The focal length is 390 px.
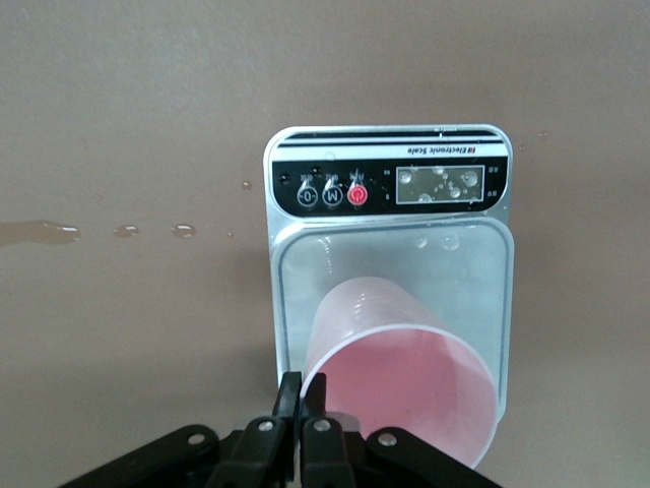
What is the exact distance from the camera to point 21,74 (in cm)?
21.8

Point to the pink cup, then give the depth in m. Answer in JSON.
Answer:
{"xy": [401, 381], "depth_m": 0.196}

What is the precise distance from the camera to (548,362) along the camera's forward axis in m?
0.294

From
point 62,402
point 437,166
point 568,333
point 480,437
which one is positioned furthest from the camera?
point 568,333

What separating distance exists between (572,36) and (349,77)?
14.0cm

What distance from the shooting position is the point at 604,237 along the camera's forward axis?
0.274 m

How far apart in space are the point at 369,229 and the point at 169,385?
0.175m

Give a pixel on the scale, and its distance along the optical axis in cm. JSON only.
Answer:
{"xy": [388, 245], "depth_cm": 23.1}

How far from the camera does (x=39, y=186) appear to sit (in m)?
0.232

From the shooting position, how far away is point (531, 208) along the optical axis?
26.4 cm

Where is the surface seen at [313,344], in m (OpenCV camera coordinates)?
(-0.006, 0.041, 0.167)

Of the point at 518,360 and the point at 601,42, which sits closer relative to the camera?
the point at 601,42

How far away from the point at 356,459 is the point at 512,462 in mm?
272

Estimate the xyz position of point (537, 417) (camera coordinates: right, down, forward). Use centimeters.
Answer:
(16.4, 13.2, 30.5)

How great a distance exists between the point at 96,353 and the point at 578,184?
1.120 feet

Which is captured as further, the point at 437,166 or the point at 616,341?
the point at 616,341

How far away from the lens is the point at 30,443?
26.9cm

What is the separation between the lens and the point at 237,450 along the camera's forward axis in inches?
4.02

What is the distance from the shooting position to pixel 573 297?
28.3 centimetres
